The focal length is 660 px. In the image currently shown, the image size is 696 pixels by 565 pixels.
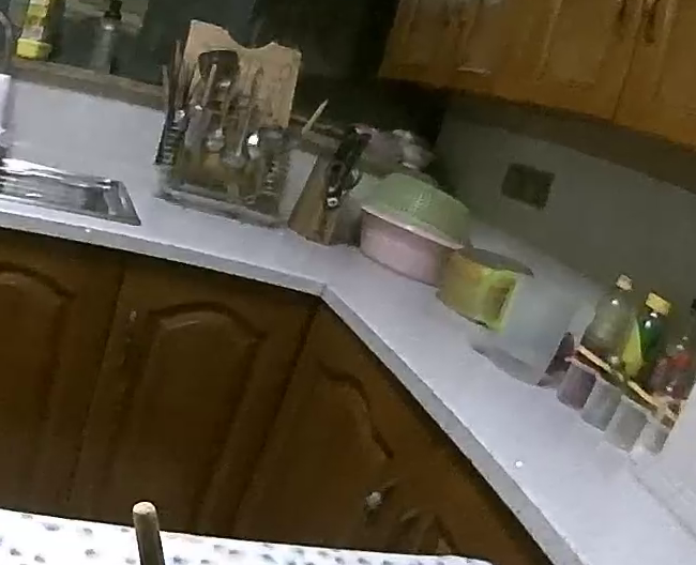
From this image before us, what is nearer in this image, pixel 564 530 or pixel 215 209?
pixel 564 530

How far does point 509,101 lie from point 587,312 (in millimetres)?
443

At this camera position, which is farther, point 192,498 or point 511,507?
point 192,498

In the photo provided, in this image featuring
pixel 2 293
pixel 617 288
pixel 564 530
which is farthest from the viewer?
pixel 617 288

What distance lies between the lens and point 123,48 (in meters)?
1.571

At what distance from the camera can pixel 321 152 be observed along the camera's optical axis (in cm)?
158.7

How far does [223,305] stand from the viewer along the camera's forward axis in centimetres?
115.9

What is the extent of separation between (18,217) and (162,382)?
1.307 feet

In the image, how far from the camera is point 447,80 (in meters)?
1.484

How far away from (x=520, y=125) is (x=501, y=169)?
131 millimetres

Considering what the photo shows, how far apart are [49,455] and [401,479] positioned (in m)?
0.679

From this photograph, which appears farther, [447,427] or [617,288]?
[617,288]

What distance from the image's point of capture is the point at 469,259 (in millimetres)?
1420

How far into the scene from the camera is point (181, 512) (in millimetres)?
1269

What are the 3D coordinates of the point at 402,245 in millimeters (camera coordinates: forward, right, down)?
(1572, 130, -89)

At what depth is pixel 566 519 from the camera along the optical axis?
634mm

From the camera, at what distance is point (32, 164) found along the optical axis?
1.392 meters

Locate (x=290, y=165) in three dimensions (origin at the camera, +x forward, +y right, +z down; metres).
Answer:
(1.558, -0.126, -0.278)

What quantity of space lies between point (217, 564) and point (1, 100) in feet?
3.936

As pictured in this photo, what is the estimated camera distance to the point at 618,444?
3.167 ft

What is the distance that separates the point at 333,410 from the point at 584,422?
0.420 m

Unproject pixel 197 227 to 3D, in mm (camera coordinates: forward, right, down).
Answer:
(1302, -296, -113)

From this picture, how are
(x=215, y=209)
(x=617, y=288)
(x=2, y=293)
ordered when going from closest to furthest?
(x=2, y=293) < (x=617, y=288) < (x=215, y=209)
